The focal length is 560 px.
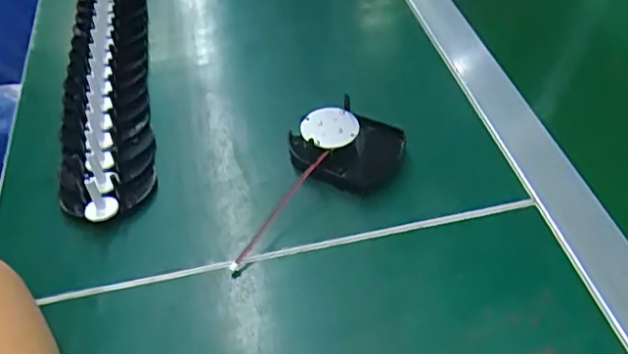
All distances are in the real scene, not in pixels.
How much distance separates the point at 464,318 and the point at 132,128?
0.822 feet

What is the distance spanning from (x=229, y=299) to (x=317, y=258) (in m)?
0.056

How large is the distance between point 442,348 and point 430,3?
0.852 meters

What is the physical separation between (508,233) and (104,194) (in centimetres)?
24.8

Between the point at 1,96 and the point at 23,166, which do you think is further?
the point at 1,96

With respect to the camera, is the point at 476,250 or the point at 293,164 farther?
the point at 293,164

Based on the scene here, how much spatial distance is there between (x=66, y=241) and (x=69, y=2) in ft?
0.644

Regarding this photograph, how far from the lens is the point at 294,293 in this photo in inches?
12.43

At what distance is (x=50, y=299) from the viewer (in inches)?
12.46

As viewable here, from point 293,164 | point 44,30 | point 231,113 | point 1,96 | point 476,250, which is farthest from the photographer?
point 1,96

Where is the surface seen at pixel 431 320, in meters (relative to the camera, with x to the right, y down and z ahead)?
(0.063, 0.077, 0.302)

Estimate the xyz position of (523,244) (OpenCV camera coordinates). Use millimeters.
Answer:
(125, 40, 335)

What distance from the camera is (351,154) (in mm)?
370

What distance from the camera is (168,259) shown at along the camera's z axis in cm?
32.9

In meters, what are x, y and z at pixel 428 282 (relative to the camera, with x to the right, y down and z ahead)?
(0.065, 0.059, 0.318)

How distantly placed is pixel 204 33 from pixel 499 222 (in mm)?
287

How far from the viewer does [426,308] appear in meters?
0.306

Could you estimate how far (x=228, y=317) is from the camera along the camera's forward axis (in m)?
0.309

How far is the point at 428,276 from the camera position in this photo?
0.321m

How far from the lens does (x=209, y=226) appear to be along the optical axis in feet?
1.124

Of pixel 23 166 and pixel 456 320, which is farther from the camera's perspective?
pixel 23 166

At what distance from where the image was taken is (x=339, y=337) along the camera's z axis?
0.974 feet

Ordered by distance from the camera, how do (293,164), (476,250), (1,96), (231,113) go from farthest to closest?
1. (1,96)
2. (231,113)
3. (293,164)
4. (476,250)
